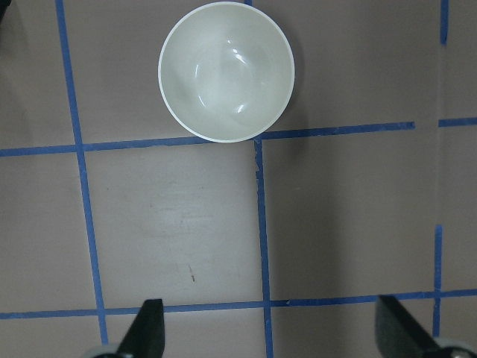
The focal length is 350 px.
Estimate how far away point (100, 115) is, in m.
0.46
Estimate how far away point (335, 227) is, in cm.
47.6
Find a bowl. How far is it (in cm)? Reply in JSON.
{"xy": [225, 70], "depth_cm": 44.5}
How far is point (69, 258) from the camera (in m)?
0.49
